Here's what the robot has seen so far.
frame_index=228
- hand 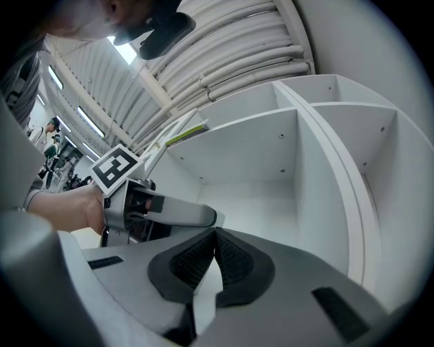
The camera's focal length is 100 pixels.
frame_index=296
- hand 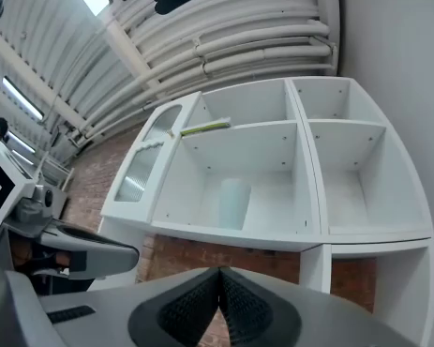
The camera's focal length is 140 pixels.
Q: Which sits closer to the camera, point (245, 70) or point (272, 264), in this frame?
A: point (272, 264)
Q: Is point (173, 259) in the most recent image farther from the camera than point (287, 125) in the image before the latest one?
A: yep
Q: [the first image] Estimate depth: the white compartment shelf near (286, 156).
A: approx. 240 millimeters
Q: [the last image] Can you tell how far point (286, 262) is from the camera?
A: approx. 411 millimeters
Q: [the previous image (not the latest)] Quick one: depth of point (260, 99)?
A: approx. 387 millimeters
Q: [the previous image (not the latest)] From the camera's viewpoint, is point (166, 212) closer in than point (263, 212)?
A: yep
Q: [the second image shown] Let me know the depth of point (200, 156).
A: approx. 571 millimeters
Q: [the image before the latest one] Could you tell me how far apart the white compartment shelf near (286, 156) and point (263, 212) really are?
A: approx. 178 millimeters
